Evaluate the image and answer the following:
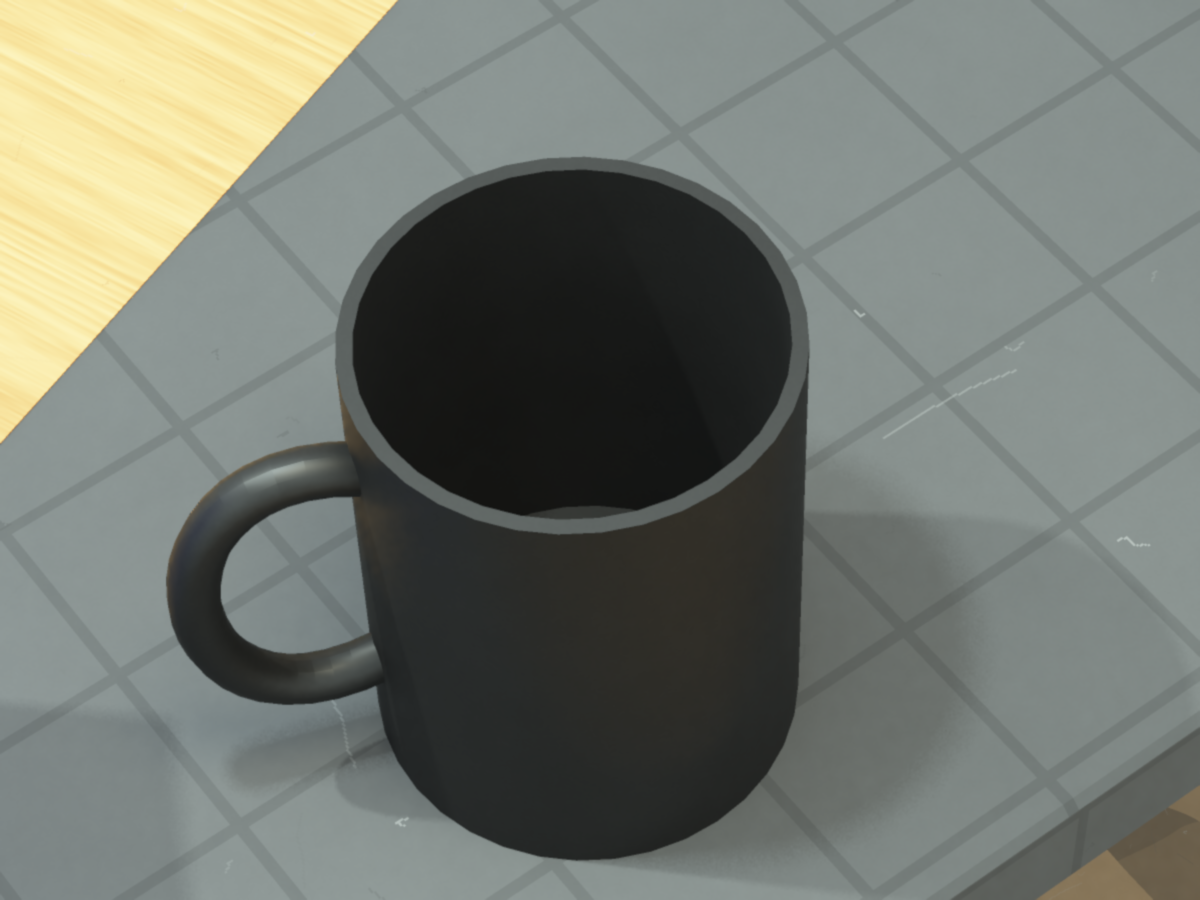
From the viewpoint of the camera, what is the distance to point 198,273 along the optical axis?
0.84 metres

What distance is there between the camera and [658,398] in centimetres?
76.7

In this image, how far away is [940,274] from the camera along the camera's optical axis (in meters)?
0.84

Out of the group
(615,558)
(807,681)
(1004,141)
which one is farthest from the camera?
(1004,141)

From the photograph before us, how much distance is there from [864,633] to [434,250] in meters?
0.13

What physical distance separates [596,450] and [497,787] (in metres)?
0.08

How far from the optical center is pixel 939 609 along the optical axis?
78.9 centimetres

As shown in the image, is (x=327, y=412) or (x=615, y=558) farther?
(x=327, y=412)

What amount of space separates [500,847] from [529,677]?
0.211 feet

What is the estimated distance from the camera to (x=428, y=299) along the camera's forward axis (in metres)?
0.73

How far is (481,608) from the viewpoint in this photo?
0.69 meters

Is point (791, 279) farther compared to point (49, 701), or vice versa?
point (49, 701)

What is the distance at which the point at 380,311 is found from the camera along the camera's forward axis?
0.71 meters

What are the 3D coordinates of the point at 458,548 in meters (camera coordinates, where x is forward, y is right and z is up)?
(0.681, -0.024, -0.017)

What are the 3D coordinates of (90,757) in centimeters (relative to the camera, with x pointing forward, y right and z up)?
(77.4, -9.9, -6.0)

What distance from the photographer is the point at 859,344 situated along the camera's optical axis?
829 millimetres

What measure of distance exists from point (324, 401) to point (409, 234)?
120 mm

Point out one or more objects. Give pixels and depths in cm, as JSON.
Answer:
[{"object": "mug", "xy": [558, 410], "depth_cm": 77.4}]
